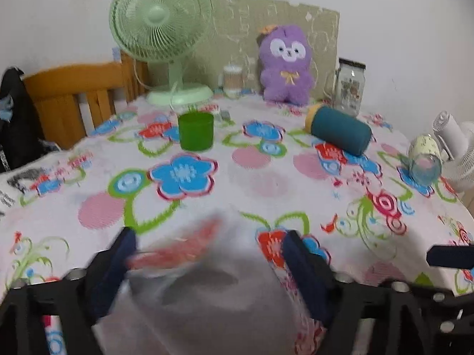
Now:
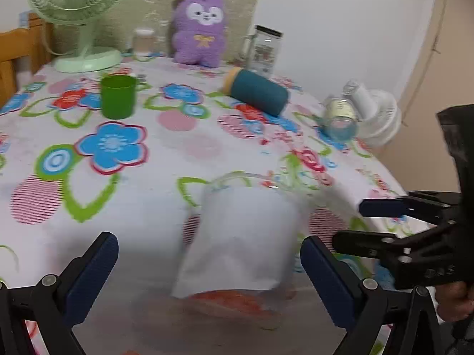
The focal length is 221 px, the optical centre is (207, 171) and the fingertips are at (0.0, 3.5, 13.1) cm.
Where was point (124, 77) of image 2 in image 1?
[205, 114]
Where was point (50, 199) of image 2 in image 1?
[113, 212]
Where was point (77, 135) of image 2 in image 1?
[153, 163]
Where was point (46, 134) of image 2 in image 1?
[126, 159]
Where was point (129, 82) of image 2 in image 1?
[209, 118]
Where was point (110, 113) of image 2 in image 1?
[186, 146]
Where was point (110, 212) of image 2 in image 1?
[161, 233]
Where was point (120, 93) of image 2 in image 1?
[198, 128]
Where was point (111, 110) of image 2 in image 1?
[188, 143]
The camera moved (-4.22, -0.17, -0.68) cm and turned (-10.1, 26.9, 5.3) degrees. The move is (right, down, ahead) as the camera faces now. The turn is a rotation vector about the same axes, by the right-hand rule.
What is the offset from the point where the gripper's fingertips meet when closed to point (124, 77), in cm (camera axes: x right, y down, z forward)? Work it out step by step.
Match in image 1: (205, 114)
Lens distortion: too large to triangulate
Estimated depth: about 27.0 cm
Right of the camera: about -11.4 cm
Down from the camera: about -12.9 cm
Offset = (right, down, depth) - fingertips = (-11.4, -12.9, 27.0) - (0.0, 3.5, 13.1) = (-11.4, -16.4, 13.9) cm
Between the fingers? no
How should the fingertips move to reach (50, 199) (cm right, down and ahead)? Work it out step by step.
Match in image 1: (113, 212)
Lens distortion: too large to triangulate
Estimated depth: about 15.6 cm
Right of the camera: about -13.7 cm
Down from the camera: about 2.5 cm
Offset = (right, down, depth) - fingertips = (-13.7, 2.5, 15.6) - (0.0, 3.5, 13.1) = (-13.7, -1.0, 2.5) cm
Between the fingers? no
